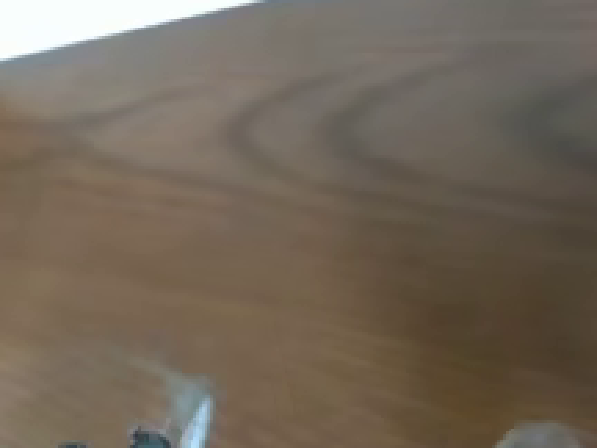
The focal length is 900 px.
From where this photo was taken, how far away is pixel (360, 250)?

approximately 0.472 metres

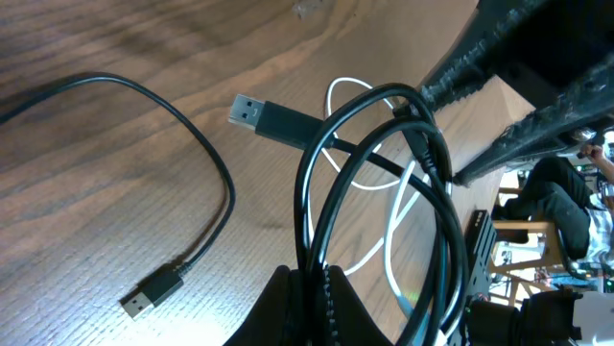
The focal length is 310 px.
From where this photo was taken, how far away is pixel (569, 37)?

approximately 0.134 metres

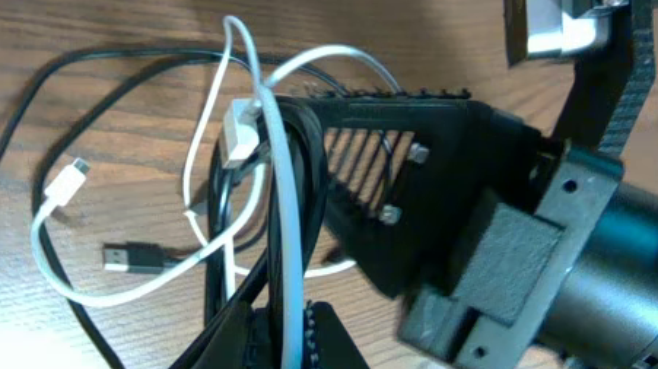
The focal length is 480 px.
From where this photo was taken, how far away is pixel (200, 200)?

approximately 0.294 metres

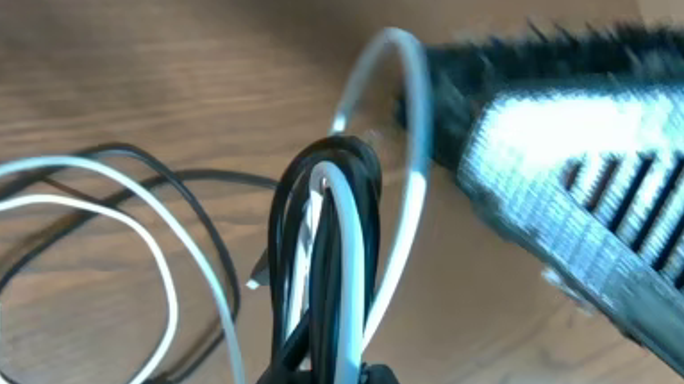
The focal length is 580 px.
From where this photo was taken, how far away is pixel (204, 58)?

approximately 0.371 metres

